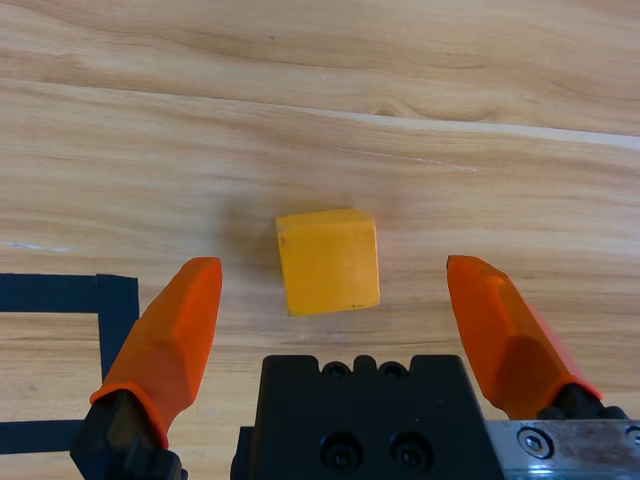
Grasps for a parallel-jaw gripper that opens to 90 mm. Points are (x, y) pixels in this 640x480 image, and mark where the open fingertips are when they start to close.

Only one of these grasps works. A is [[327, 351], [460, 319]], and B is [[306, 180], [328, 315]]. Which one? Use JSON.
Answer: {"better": "B", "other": "misses"}

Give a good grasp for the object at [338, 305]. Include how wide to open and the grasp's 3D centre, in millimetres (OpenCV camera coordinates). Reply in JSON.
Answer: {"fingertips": [[257, 259], [384, 242]], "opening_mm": 63, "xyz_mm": [1, 1, 192]}

